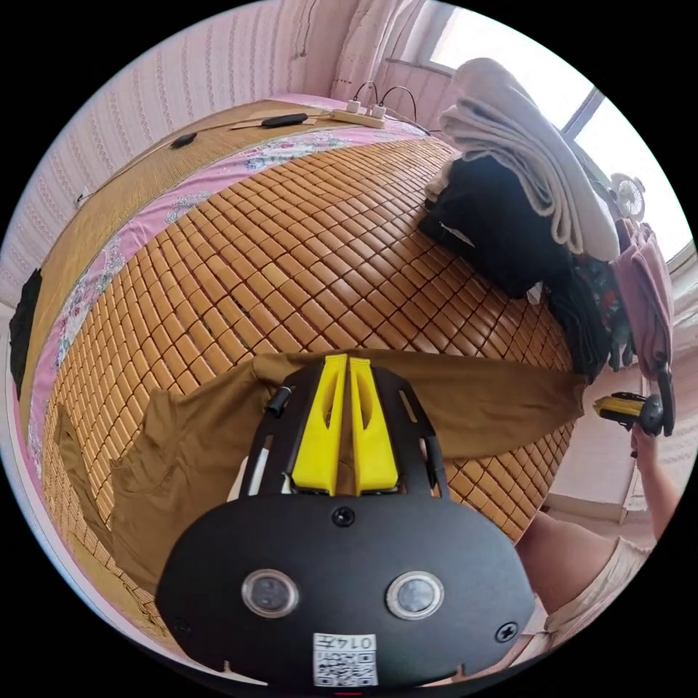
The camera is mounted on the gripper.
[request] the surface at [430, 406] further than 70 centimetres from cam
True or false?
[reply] false
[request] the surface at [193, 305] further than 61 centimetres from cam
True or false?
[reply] false
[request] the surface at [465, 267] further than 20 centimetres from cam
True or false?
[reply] true
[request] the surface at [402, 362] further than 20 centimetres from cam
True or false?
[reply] true
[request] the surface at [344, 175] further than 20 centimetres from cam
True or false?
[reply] true
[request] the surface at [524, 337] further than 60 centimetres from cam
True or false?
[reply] false
